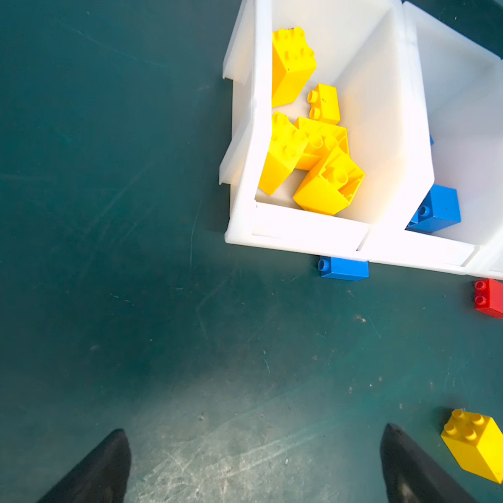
**Question:** Which way should the camera pan to bring the blue brick at (x=335, y=268) to the centre of the view, right or left?
**Answer:** Right

**Question:** If one person said the blue brick at (x=335, y=268) is left of the yellow brick at (x=472, y=435) and another said the yellow brick at (x=472, y=435) is left of the blue brick at (x=335, y=268), which claim would be right, the first claim or the second claim?
**Answer:** The first claim

